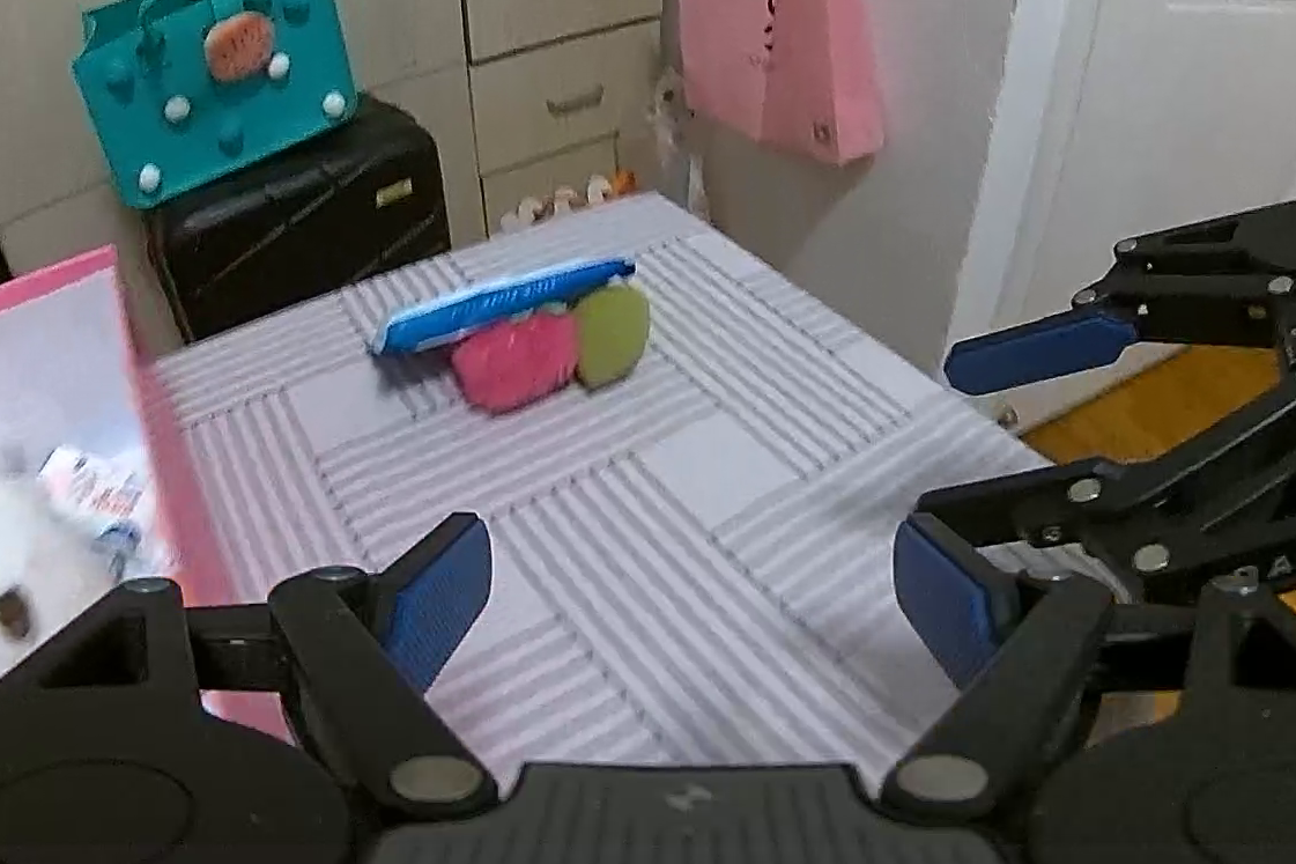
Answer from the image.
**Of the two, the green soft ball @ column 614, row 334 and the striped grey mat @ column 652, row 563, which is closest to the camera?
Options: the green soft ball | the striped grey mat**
the striped grey mat

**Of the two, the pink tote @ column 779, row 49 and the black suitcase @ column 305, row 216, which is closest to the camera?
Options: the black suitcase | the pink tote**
the black suitcase

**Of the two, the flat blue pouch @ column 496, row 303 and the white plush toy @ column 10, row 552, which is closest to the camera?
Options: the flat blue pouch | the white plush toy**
the white plush toy

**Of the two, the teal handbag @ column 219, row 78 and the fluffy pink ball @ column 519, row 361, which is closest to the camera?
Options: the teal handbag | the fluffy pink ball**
the fluffy pink ball

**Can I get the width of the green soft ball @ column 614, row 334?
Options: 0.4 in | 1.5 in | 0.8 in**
1.5 in

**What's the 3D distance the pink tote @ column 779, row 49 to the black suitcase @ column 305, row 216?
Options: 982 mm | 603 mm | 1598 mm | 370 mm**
603 mm

